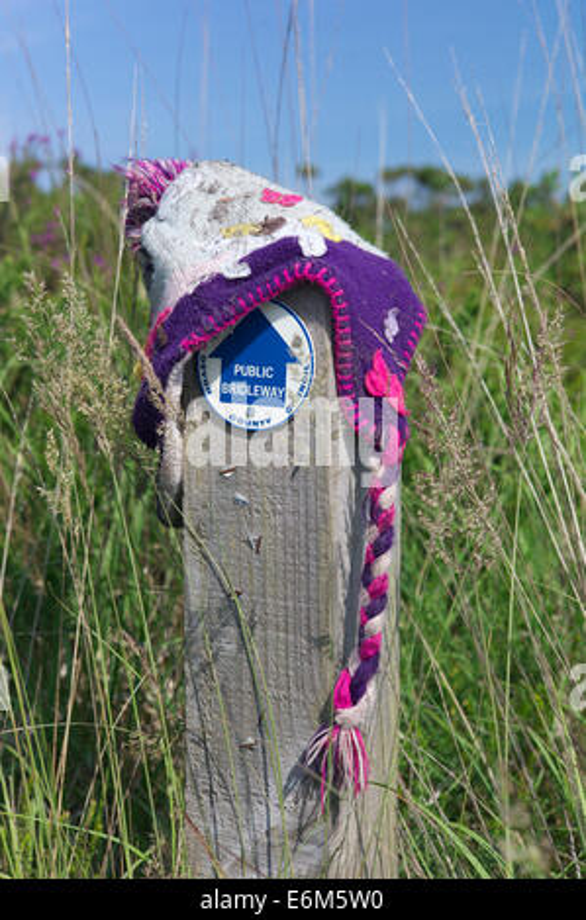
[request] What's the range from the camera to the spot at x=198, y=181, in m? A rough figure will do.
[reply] 0.89 meters
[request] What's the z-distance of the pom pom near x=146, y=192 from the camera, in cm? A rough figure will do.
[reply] 92 centimeters
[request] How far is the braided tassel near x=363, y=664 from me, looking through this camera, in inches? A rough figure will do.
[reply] 33 inches
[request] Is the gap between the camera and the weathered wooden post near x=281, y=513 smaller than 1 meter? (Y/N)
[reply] Y
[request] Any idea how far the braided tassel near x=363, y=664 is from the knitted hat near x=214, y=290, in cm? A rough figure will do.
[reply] 26 centimeters
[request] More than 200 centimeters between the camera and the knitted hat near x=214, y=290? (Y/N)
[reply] N
